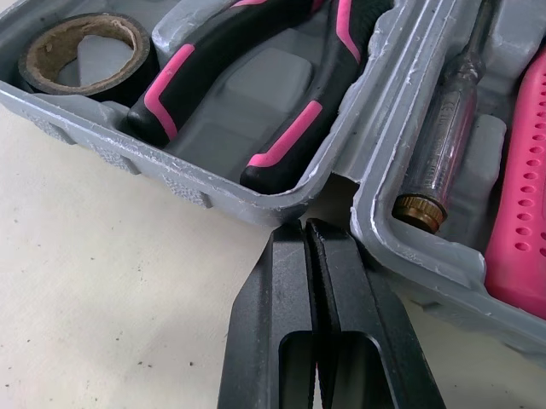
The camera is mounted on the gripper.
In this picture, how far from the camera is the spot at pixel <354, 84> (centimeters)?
10.6 cm
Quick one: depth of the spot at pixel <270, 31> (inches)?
5.0 in
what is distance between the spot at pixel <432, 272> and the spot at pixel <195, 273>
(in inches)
2.5 in
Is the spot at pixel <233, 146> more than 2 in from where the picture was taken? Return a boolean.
true
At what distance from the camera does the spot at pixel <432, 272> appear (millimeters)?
73 mm
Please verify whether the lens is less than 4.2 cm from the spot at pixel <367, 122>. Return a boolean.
false
